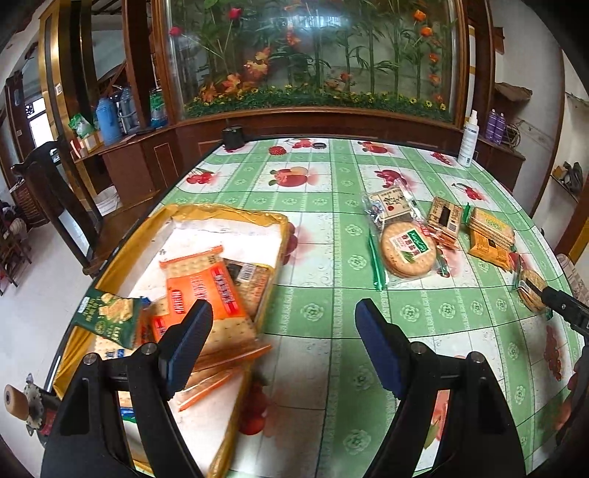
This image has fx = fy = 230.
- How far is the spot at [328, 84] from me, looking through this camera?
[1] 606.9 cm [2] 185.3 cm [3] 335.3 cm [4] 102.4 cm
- [4]
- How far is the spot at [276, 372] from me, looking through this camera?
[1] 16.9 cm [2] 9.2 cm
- [1]
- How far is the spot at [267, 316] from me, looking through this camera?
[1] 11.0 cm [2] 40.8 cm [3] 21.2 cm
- [3]
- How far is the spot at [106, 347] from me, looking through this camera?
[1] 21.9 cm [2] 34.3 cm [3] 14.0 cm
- [3]
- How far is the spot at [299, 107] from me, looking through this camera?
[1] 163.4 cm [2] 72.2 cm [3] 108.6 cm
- [3]
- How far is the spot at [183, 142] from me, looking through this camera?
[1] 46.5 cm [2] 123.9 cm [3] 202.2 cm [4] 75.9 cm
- [2]
